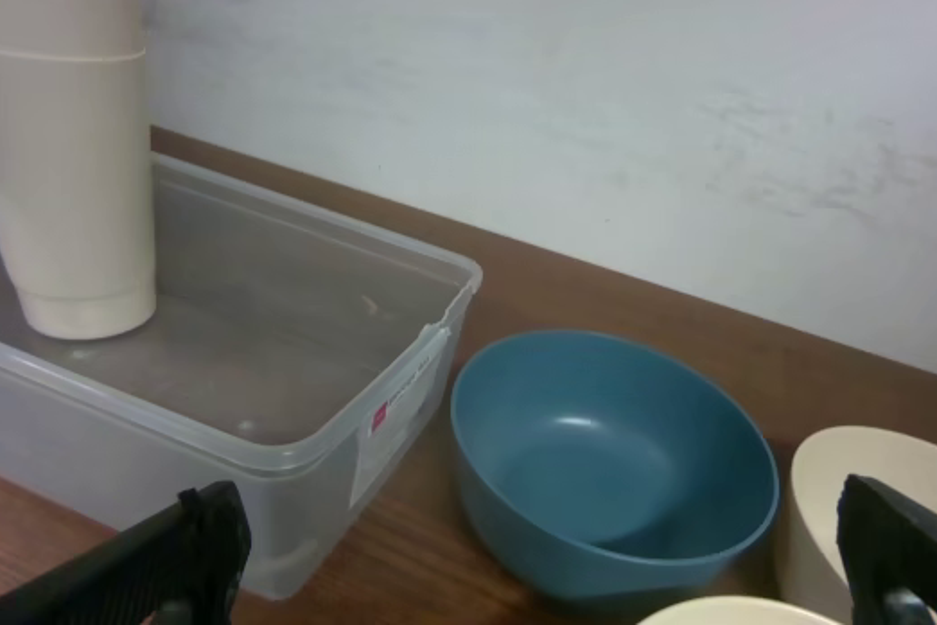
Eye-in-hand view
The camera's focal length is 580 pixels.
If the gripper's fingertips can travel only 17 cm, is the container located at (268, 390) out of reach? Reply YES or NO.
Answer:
YES.
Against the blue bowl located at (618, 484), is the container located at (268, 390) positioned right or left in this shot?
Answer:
Left.
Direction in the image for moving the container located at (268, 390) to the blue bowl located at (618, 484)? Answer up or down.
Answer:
Down.
